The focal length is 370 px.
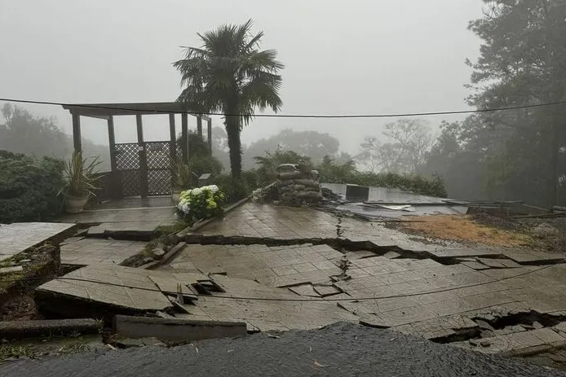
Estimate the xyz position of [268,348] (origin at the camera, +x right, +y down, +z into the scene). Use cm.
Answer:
(-10, 111, 261)

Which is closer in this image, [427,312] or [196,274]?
[427,312]

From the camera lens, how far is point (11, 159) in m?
8.13

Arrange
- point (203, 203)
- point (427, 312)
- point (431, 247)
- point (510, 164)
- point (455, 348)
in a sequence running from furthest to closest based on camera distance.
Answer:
point (510, 164) → point (203, 203) → point (431, 247) → point (427, 312) → point (455, 348)

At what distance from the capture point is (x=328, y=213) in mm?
8368

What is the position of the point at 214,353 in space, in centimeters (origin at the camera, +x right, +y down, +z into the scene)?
(-45, 110, 249)

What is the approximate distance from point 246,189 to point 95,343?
8.14 metres

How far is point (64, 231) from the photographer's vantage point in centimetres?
385

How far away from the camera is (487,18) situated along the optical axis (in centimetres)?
1923

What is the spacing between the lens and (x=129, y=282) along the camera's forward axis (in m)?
3.29

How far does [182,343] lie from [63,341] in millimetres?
755

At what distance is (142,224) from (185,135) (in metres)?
4.37

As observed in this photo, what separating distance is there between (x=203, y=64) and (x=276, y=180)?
3.95 metres

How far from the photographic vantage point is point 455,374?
235 centimetres

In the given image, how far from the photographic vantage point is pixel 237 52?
10951 millimetres

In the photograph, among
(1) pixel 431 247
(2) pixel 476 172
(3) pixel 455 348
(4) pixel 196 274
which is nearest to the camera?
(3) pixel 455 348

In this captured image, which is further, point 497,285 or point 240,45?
point 240,45

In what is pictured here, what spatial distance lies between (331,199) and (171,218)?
182 inches

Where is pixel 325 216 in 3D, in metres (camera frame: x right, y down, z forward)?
(0.89, 0.60, 7.93)

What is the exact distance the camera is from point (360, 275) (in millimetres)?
4428

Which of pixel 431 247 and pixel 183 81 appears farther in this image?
pixel 183 81

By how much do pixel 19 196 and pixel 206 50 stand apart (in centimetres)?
628

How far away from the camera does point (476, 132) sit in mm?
23300
